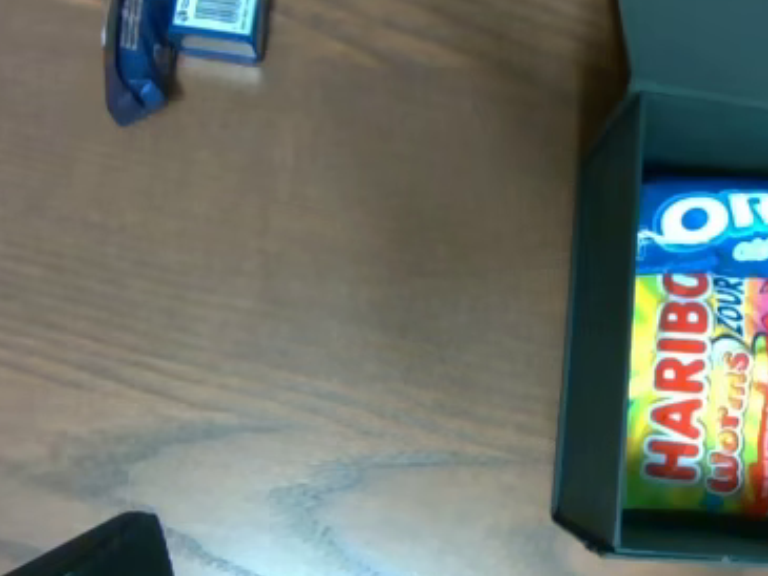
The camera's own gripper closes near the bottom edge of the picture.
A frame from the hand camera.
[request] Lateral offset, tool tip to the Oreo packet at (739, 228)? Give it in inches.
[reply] right 4.6 inches
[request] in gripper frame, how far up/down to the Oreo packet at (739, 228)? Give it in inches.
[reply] down 1.1 inches
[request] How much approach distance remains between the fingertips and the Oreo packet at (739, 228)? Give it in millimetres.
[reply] 221 millimetres
